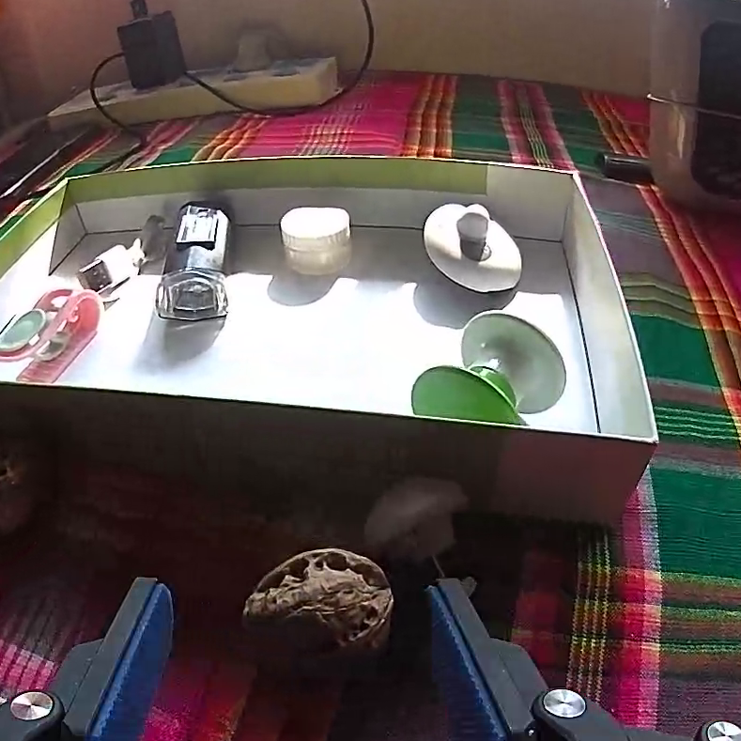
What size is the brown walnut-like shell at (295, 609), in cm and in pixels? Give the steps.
Physical size ≈ 3.0 cm
Edges: (244, 605), (391, 618)
Size in pixels = √((391 − 244)² + (618 − 605)²) = 148 px
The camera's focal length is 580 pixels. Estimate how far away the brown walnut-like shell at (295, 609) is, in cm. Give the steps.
Distance = focal length × physical size ÷ size in pixels = 580 × 3.0 ÷ 148 = 11.8 cm
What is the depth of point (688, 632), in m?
0.11
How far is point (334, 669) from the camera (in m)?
0.12
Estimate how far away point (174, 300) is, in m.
0.21
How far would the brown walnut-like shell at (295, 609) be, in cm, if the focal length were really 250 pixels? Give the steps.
Distance = focal length × physical size ÷ size in pixels = 250 × 3.0 ÷ 148 = 5.1 cm
